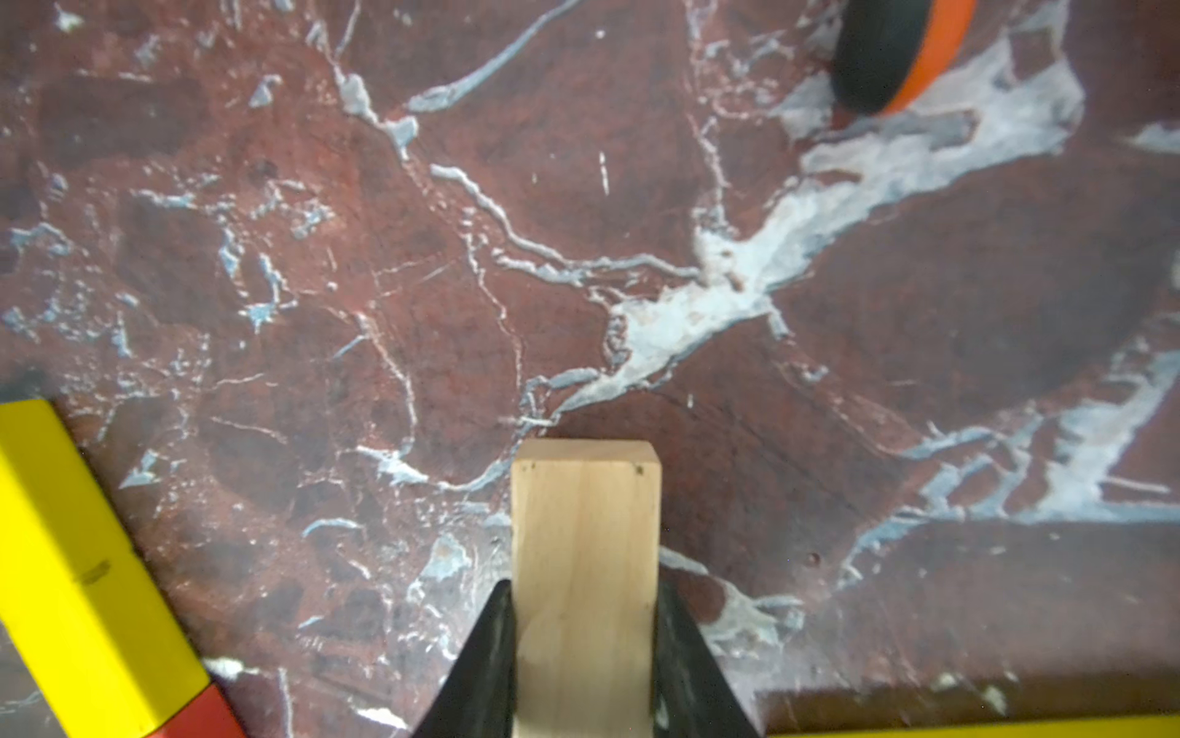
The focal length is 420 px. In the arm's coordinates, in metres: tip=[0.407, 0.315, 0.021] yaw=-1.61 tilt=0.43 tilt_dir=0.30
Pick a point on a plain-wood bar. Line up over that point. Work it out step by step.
Plain-wood bar: at (584, 512)
Spot straight below the gripper: (583, 598)
Offset right in the image ≈ 0.002 m
Offset up in the image ≈ 0.024 m
Image right, in the arm's axes = (cos(yaw), sin(yaw)) = (cos(-1.61), sin(-1.61)) = (-0.039, -0.999)
Image up, in the arm's axes = (-sin(yaw), cos(yaw)) = (0.999, -0.039)
Move = offset right · image right + offset up · image up = 0.002 · (-0.039, -0.999) + 0.024 · (0.999, -0.039) = (0.024, -0.003) m
New position = tip + move = (0.407, 0.315) + (0.024, -0.003) = (0.431, 0.312) m
Length of the move = √(0.024² + (-0.003)²) = 0.024 m
Lined up before moving (within 0.02 m)? 0.024 ≥ 0.02, so no
